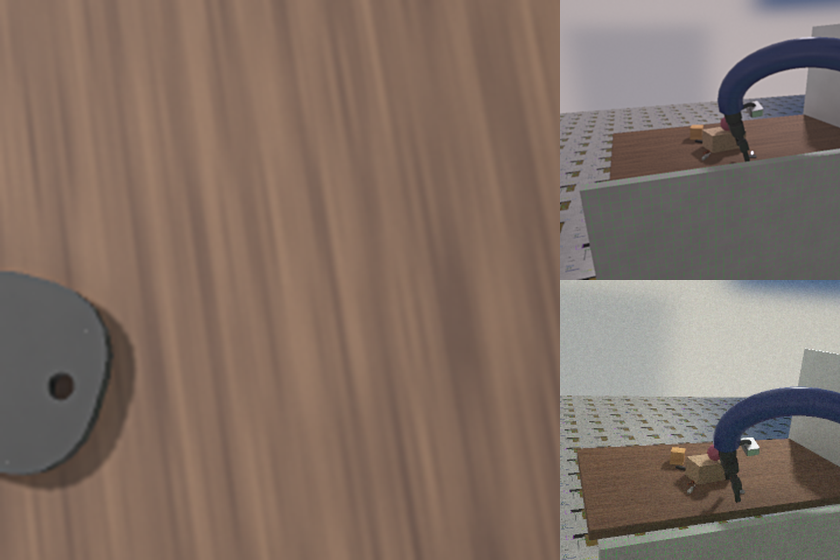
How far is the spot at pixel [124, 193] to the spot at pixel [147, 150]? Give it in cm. approx 0.7 cm
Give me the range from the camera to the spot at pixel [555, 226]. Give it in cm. It's 17.4 cm away.
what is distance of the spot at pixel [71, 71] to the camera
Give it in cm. 19.1 cm.
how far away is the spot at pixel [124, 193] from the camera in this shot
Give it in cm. I'd say 18.6 cm.
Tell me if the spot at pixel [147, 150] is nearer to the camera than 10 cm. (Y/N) N
